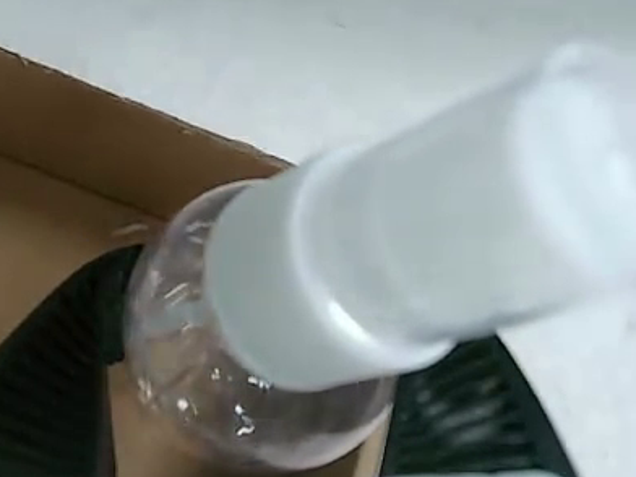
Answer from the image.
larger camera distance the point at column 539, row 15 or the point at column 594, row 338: point at column 539, row 15
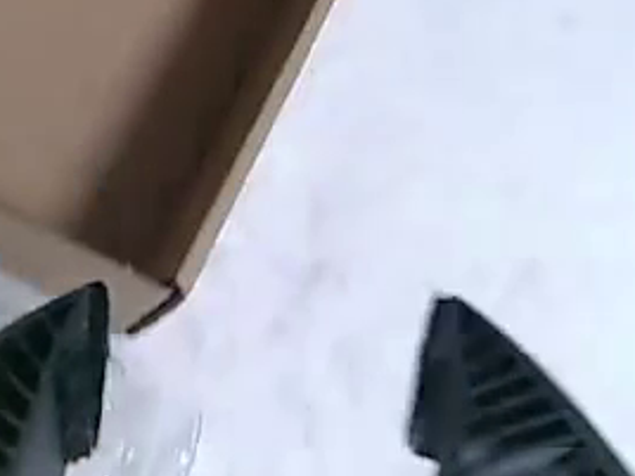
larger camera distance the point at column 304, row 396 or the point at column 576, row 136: point at column 576, row 136
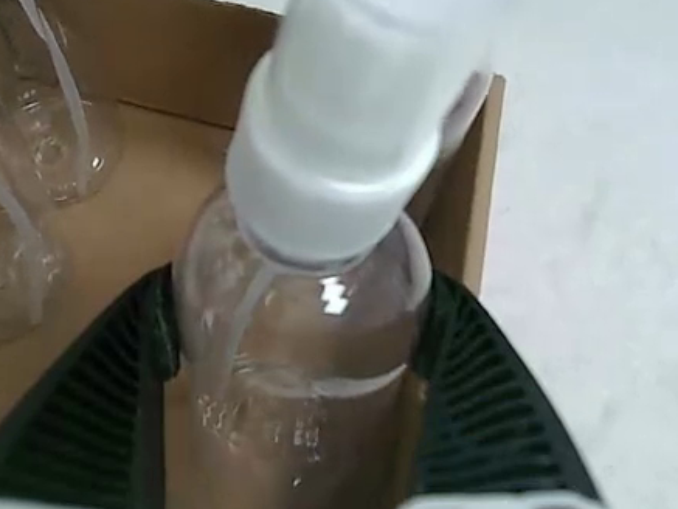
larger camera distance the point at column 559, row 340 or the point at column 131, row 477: point at column 559, row 340
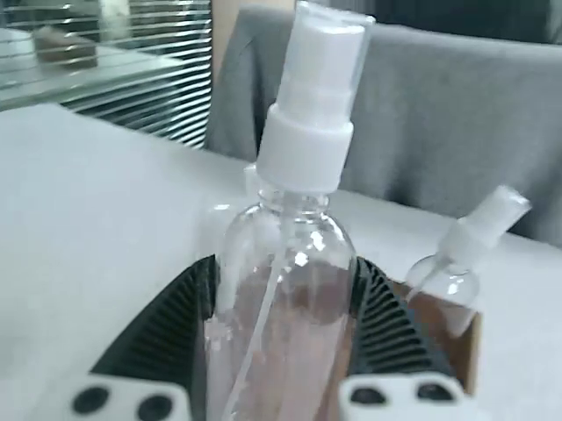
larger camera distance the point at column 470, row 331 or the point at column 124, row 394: point at column 470, row 331
